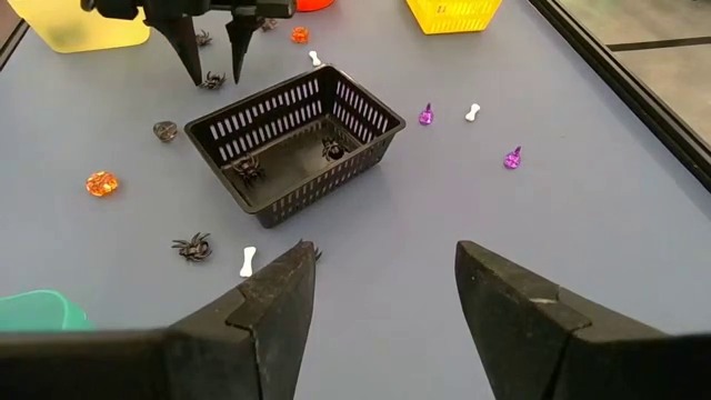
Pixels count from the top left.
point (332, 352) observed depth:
25.0 centimetres
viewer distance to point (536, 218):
32.4 centimetres
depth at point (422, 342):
25.7 centimetres
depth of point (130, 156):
34.8 centimetres
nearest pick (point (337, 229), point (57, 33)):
Point (337, 229)
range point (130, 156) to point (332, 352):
26.7 centimetres
